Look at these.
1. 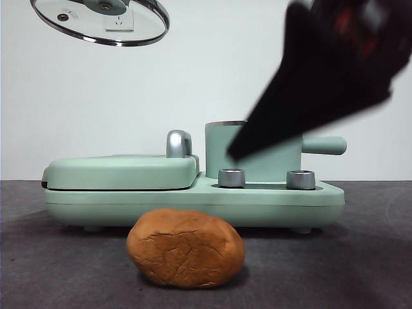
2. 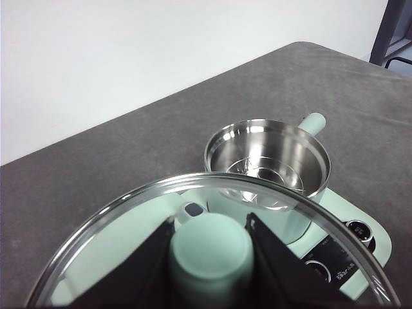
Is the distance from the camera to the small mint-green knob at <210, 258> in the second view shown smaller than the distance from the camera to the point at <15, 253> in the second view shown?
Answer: Yes.
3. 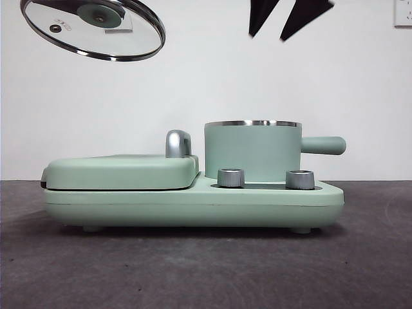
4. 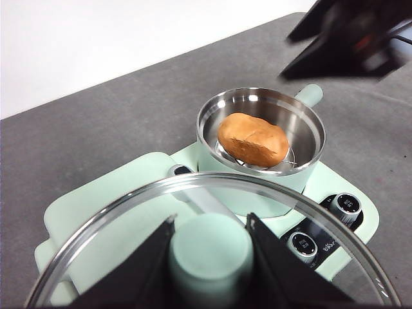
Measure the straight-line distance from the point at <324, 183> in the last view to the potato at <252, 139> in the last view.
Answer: Approx. 135 millimetres.
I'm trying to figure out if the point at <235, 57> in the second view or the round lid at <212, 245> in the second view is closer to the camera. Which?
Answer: The round lid at <212, 245> in the second view.
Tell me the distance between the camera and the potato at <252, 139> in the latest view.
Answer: Approx. 350 millimetres.
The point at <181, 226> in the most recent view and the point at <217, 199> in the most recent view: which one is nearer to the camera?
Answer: The point at <181, 226> in the most recent view.
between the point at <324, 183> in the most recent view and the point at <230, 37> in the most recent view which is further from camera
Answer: The point at <230, 37> in the most recent view.
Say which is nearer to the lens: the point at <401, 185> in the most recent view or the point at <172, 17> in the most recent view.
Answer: The point at <401, 185> in the most recent view.
